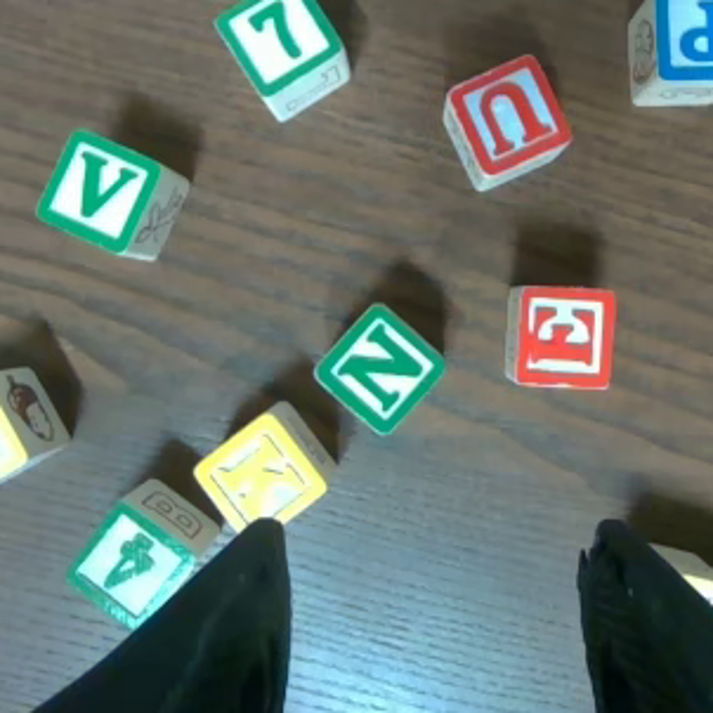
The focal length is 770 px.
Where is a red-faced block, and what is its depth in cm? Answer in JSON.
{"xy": [563, 317], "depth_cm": 23.4}
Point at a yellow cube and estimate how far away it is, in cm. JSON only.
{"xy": [265, 473], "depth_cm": 23.0}
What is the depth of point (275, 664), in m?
0.087
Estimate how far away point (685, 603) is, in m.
0.072
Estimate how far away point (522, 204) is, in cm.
26.4
